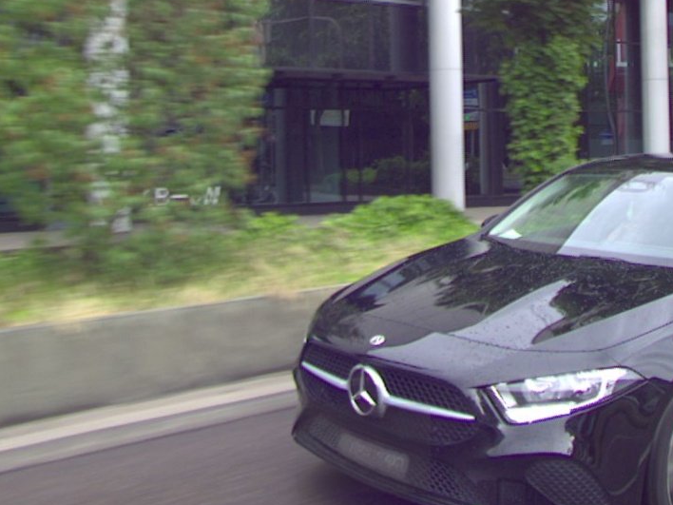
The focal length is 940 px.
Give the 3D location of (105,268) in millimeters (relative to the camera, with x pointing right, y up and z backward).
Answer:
(-1798, -111, -7529)

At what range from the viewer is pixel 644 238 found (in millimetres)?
4533

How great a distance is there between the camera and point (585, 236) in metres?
5.68

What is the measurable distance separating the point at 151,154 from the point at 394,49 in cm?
1306

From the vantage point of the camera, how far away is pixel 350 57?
1859 centimetres

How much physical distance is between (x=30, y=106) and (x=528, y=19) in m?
7.48

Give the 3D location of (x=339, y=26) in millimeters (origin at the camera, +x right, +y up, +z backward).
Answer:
(75, 4363, -18577)

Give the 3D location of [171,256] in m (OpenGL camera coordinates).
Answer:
(-1.47, -0.02, -8.60)

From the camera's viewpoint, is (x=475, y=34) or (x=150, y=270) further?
(x=475, y=34)

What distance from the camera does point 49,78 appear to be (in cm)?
678

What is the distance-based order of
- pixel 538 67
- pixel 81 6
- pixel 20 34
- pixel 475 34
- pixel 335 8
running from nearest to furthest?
pixel 81 6, pixel 20 34, pixel 538 67, pixel 335 8, pixel 475 34

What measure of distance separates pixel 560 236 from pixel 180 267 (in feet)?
12.8

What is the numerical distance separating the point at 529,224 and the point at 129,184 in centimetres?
316

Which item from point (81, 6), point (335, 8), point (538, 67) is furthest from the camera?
point (335, 8)

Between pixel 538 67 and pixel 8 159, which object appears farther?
pixel 538 67

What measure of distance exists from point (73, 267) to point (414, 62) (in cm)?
1282

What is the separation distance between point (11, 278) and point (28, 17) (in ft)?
6.87

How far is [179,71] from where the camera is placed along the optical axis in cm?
733

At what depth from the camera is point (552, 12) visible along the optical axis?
39.2 feet

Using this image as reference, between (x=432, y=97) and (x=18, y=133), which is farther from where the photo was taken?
(x=432, y=97)

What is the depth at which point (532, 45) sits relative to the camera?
1244cm

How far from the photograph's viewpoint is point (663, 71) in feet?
77.2

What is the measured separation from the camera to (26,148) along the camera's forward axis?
22.0ft
